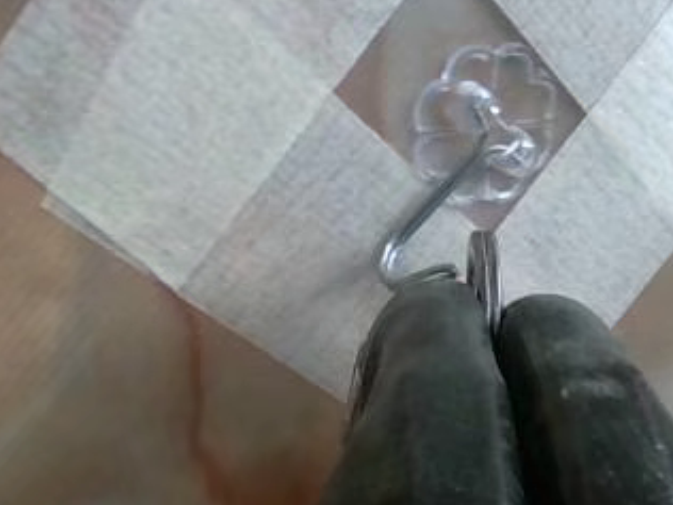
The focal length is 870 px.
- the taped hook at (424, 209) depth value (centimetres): 12.6
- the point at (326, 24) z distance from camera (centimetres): 11.1
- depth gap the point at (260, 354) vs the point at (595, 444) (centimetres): 5.7
